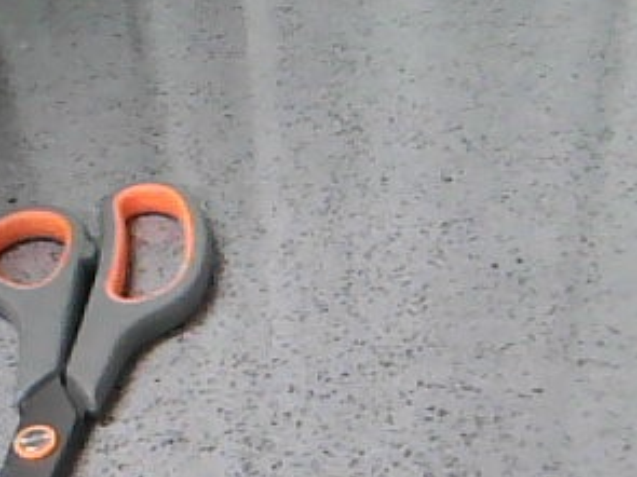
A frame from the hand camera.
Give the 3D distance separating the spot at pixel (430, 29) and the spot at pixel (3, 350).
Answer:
241 millimeters
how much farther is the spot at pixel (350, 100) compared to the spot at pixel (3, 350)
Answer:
112 millimeters
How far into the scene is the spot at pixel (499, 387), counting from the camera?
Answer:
276 millimeters
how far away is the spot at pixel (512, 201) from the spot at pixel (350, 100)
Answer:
90 millimeters
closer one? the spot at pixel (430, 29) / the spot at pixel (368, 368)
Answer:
the spot at pixel (368, 368)
